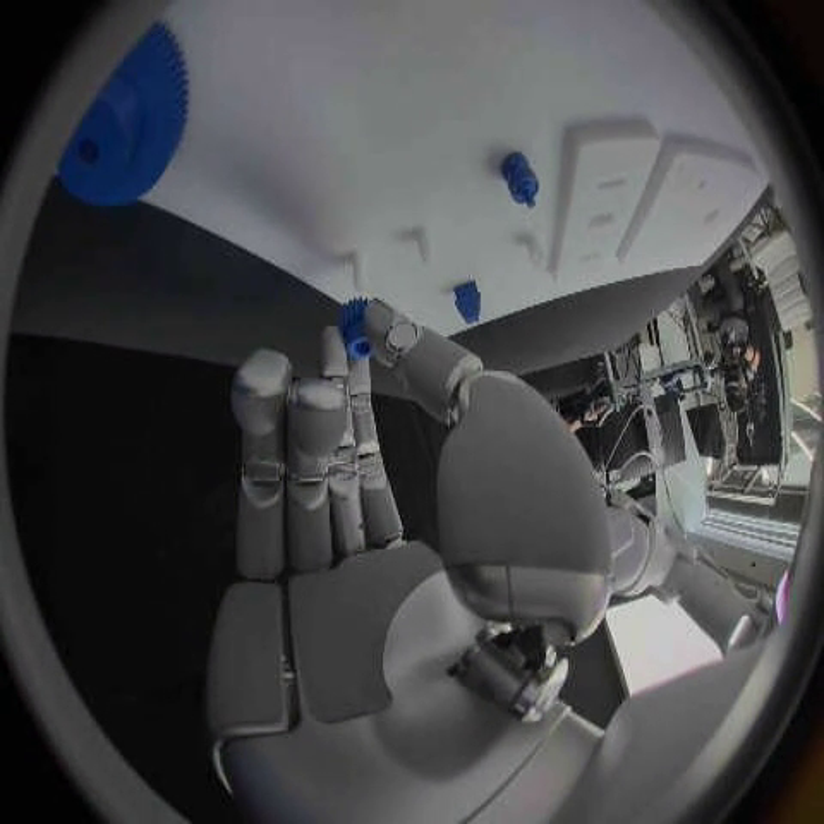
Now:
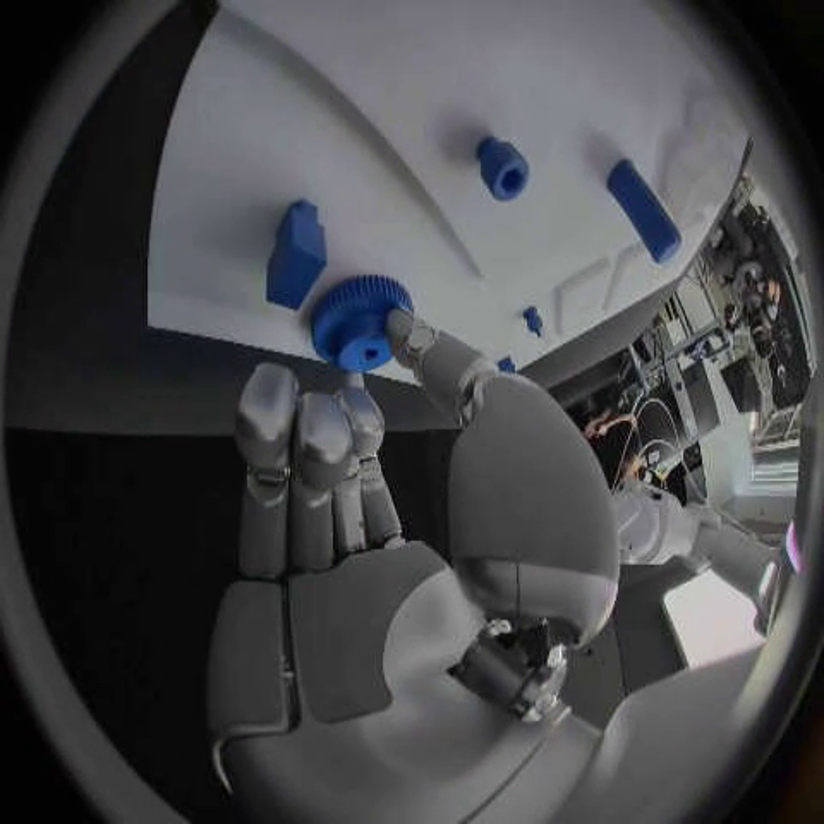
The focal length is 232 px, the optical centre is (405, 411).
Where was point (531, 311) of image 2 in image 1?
[517, 161]
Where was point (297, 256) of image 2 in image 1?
moved
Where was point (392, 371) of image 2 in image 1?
[257, 241]
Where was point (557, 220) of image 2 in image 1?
out of view
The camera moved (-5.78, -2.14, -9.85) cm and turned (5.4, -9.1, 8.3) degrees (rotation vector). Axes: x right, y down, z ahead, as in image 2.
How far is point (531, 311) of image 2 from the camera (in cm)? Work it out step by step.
Match in image 1: (517, 161)
Lens distortion: too large to triangulate
Depth ≈ 17.1 cm
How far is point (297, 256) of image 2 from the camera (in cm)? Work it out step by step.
Match in image 1: it moved, so can't triangulate
Depth ≈ 5.6 cm
